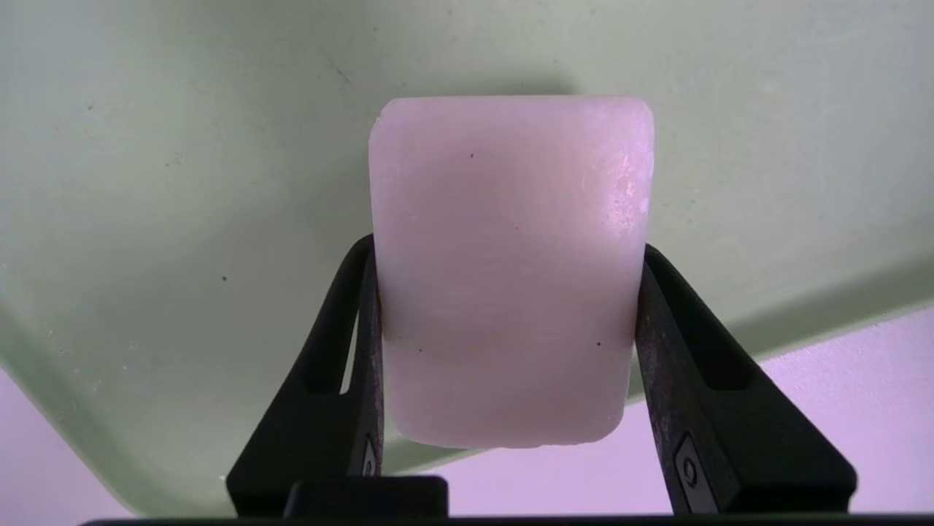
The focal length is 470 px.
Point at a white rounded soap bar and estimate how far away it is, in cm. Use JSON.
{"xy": [511, 176], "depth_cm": 10.4}
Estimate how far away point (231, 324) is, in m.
0.161
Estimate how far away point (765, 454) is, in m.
0.070
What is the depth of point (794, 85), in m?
0.117
